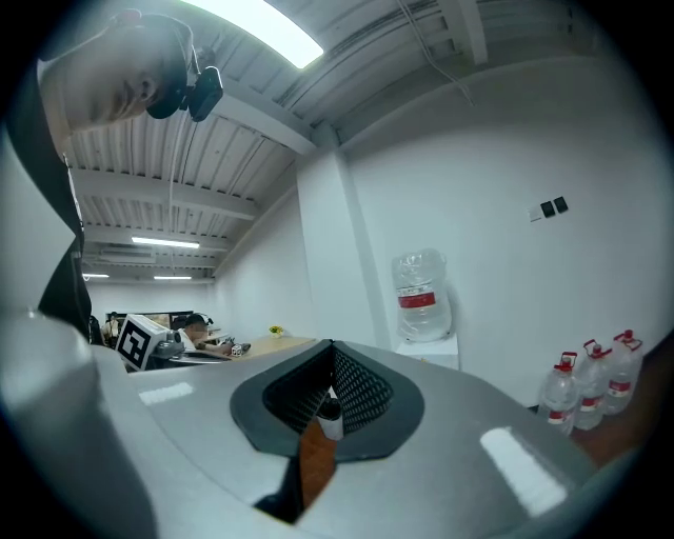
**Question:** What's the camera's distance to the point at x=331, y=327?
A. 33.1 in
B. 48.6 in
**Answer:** B. 48.6 in

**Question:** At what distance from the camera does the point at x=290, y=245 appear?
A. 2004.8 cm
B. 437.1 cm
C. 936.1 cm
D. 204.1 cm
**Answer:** D. 204.1 cm

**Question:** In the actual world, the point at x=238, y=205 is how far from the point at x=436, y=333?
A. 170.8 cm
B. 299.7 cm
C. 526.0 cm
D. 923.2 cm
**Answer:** B. 299.7 cm

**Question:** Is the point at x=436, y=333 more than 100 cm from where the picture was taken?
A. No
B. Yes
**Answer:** A. No

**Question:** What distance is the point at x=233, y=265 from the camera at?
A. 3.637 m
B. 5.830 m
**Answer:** A. 3.637 m

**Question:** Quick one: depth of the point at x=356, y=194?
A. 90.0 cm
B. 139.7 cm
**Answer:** B. 139.7 cm

